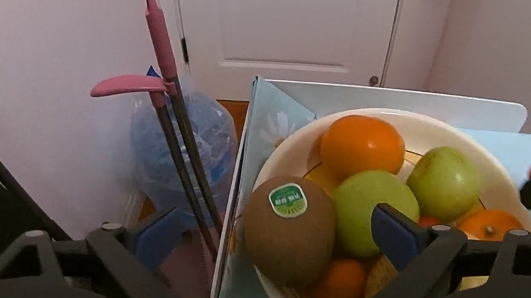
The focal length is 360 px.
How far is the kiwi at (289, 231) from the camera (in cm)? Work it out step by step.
Physical span: about 4.7 cm
Opposite edges: (243, 231), (335, 231)
Apparent span = 335 - 243 = 92 px
Distance = focal length * physical span / apparent span = 360 * 4.7 / 92 = 18.4 cm
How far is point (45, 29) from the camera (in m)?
0.576
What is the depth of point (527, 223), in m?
0.200
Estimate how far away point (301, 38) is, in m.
1.233
